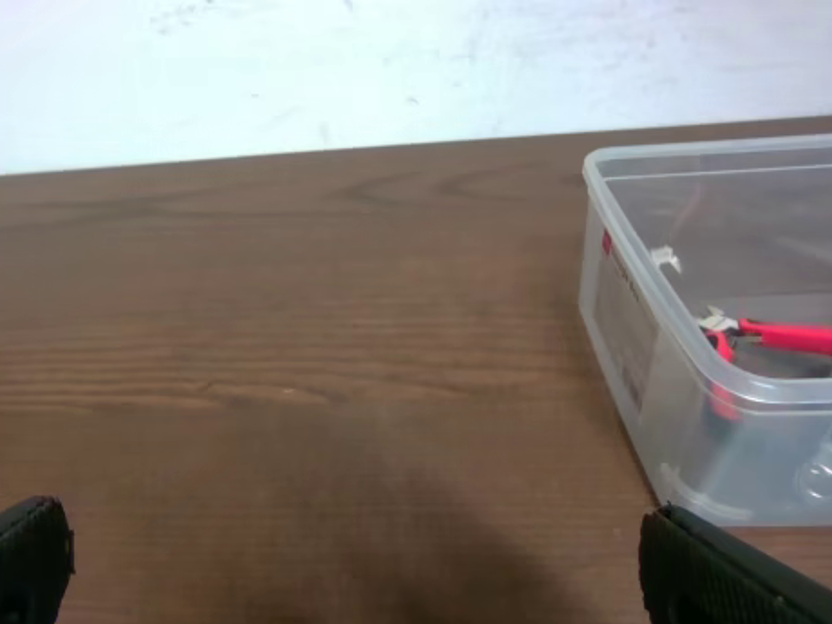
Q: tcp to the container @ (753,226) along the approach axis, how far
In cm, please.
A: 25.7
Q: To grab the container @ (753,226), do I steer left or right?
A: right
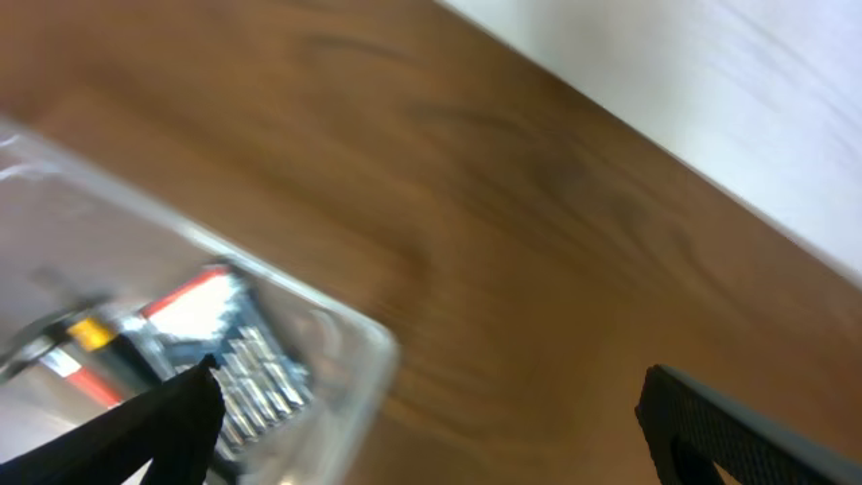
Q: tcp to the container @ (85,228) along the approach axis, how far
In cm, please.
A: 22.0
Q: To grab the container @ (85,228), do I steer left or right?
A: left
